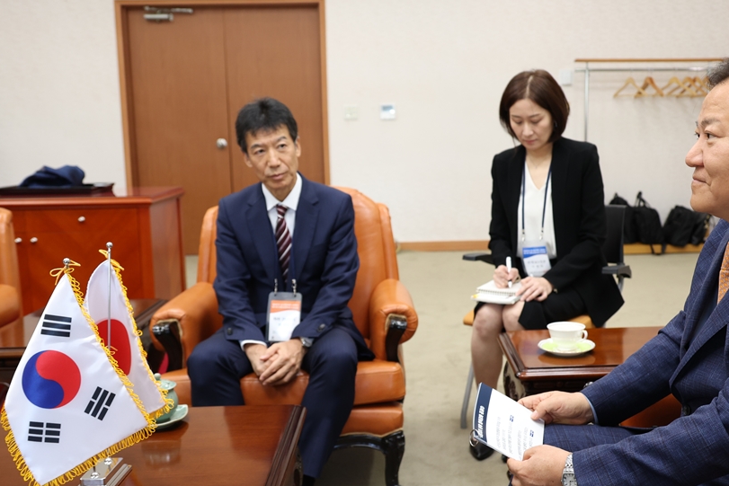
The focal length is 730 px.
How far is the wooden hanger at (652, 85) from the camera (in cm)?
665.6
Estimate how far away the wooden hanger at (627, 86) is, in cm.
670.3
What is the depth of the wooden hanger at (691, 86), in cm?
666.8
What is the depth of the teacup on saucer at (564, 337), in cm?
219.7
